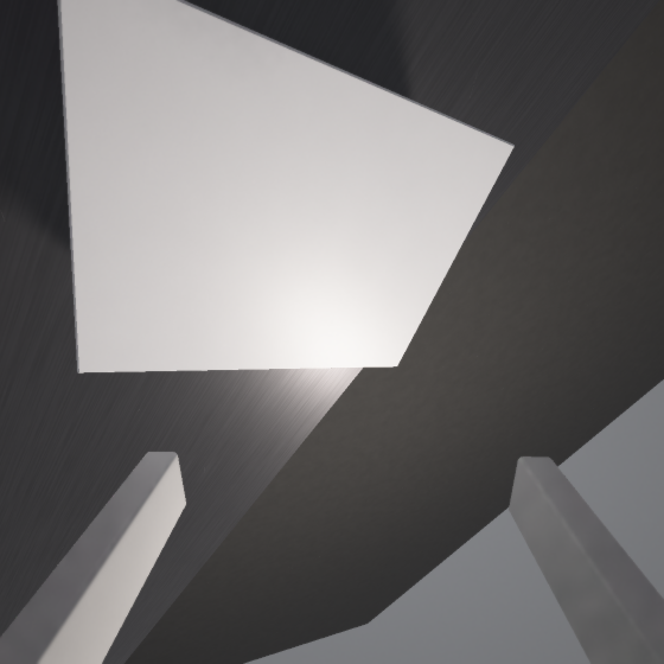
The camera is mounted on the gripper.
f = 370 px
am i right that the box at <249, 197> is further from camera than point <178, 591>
Nope.

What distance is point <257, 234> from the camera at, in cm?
Around 15.5 centimeters.

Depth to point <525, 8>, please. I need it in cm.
Around 23.2 centimeters.

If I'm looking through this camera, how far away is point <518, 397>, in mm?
Around 2500 millimeters.

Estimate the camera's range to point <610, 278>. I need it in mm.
Around 2010 millimeters.

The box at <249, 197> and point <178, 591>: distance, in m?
Around 0.613 meters.

